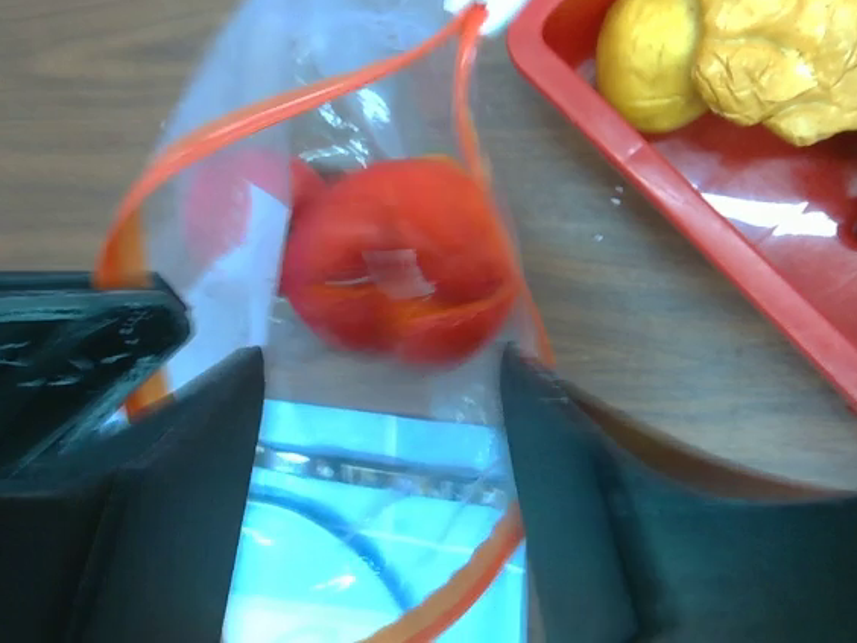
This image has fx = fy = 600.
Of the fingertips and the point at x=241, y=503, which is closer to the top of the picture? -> the fingertips
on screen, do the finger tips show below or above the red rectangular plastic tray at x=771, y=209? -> below
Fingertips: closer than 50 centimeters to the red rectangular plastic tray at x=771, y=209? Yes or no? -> yes
